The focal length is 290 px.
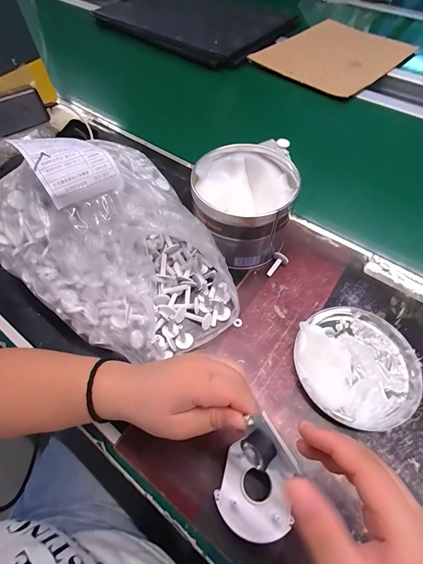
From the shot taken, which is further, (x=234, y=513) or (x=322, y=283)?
(x=322, y=283)

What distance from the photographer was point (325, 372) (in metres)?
0.308

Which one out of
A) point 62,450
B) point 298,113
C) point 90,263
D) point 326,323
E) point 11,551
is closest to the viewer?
point 11,551

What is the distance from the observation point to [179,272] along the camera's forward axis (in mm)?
375

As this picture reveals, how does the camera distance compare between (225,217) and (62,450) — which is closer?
(225,217)

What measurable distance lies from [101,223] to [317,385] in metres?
0.283

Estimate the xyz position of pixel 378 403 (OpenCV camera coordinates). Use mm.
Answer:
(171, 124, 307)

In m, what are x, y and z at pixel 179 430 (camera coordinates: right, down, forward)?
(-0.025, 0.112, 0.224)

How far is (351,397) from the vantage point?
308mm

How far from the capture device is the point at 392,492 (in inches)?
6.34

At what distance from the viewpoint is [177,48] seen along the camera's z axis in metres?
0.813

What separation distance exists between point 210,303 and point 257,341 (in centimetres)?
7.2

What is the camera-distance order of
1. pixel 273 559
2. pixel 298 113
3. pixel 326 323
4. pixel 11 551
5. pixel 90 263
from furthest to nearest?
pixel 298 113 > pixel 326 323 > pixel 90 263 > pixel 273 559 > pixel 11 551

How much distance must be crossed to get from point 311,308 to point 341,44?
2.696ft

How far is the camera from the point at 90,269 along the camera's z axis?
0.329 meters

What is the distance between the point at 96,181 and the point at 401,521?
0.341 meters

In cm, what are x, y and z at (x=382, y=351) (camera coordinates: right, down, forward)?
(19.4, 7.9, 33.9)

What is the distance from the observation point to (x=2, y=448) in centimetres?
65.2

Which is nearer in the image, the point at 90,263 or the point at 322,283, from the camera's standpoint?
the point at 90,263

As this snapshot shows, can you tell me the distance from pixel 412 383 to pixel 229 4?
1.595 metres

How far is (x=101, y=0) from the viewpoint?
1027mm

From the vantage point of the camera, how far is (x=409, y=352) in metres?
0.329

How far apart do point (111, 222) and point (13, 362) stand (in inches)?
6.64
